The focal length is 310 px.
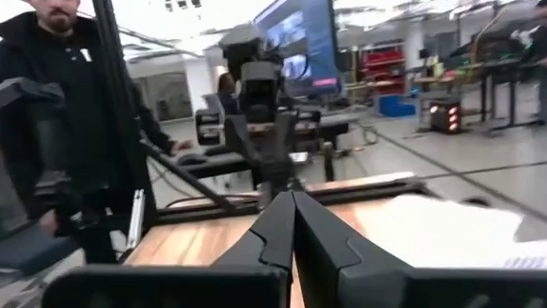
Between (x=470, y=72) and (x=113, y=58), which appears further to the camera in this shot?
(x=470, y=72)

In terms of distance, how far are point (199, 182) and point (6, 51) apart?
84.1 centimetres

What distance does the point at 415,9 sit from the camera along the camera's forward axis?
17.121 feet

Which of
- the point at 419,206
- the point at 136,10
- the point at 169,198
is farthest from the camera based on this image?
the point at 136,10

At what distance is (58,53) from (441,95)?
5531 millimetres

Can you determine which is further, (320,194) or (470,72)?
(470,72)

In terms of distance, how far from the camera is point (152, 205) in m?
0.823

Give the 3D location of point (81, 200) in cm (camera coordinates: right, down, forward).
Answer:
(-54.3, 13.2, 85.2)

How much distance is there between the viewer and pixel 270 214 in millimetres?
85

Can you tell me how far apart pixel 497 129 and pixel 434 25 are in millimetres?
1993

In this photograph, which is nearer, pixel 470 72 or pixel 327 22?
pixel 327 22

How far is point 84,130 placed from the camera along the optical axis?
1130 mm

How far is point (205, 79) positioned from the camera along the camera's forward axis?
15.670ft

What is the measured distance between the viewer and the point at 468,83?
16.606ft

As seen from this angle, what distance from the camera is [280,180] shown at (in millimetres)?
826

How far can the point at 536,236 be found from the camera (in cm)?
218.2

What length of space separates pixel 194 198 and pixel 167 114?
4.241m

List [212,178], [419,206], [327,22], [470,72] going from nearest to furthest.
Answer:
[419,206], [327,22], [212,178], [470,72]

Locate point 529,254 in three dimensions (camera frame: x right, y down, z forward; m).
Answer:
(0.354, 0.139, 0.438)

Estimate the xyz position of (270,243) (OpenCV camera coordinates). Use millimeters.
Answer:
(-1, 19, 67)

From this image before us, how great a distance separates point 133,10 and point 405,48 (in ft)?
14.503

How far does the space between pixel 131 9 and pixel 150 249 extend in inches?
182.44

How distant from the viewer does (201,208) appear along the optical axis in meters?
0.865
